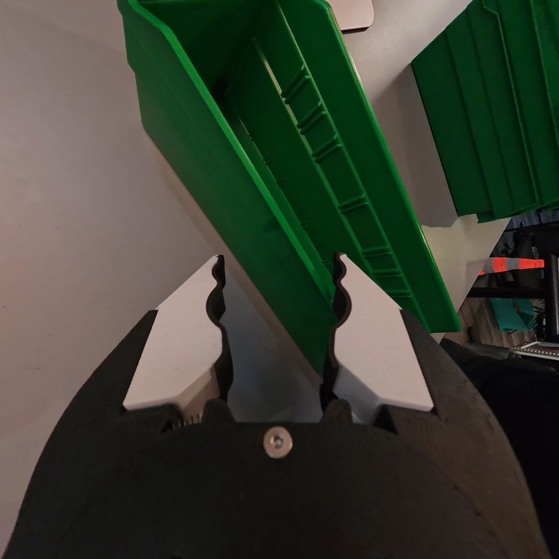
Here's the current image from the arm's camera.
What distance separates the long green bin seen at (272, 145) from the camera (centimetres)? Round it.
=> 20
Say which is more distant from the camera: point (355, 5) or the pale tabletop seen at (60, 181).
=> point (355, 5)
Along the viewing direction, how far away is point (169, 311) (centimetres)? Round it.
=> 9
Which lies at a shorter distance from the camera: point (60, 250) or point (309, 384)?
=> point (60, 250)
Determine whether point (4, 0) is positioned at a distance of less than 8 cm from the camera. Return a boolean.
=> false
What distance is there between the pale tabletop seen at (60, 181) and the long green bin seen at (272, 145) (centimetres)? Round it.
=> 15
